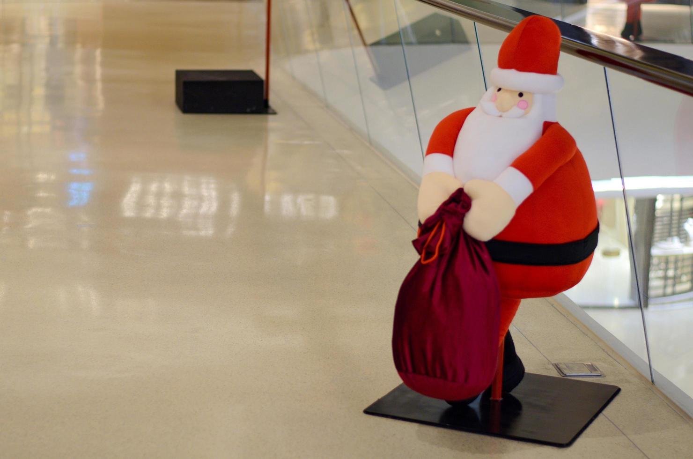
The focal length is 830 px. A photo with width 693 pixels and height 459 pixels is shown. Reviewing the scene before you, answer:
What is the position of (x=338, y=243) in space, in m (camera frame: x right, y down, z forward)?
(-0.04, 0.06, 3.66)

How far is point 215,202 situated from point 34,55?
5544 mm

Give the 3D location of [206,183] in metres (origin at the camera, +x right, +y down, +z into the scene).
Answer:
(-0.76, -0.25, 4.54)

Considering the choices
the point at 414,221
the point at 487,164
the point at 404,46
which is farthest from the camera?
the point at 404,46

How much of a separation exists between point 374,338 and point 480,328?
893 mm

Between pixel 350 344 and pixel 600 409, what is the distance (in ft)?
2.64

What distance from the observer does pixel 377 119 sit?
5.49m

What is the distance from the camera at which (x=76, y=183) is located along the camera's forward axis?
4.41m

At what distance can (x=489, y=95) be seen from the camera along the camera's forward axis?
198 cm

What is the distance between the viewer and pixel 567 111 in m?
3.11

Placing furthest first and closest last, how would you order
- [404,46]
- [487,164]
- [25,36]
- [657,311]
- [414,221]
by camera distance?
1. [25,36]
2. [404,46]
3. [414,221]
4. [657,311]
5. [487,164]

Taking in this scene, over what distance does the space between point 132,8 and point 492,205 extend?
1331 cm

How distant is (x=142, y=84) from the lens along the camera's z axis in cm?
764

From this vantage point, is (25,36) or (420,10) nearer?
(420,10)

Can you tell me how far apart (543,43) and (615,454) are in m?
1.03

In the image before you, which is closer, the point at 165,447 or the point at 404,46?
the point at 165,447

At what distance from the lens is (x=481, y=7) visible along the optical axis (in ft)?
10.2

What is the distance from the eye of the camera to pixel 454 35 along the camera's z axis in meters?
4.12

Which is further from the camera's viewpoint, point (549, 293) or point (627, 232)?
point (627, 232)

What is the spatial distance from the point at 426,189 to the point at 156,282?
4.96ft

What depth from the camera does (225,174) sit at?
15.6ft

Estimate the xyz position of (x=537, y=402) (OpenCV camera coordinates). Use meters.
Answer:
(0.52, 0.47, 2.26)

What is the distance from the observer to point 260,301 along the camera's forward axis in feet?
9.81
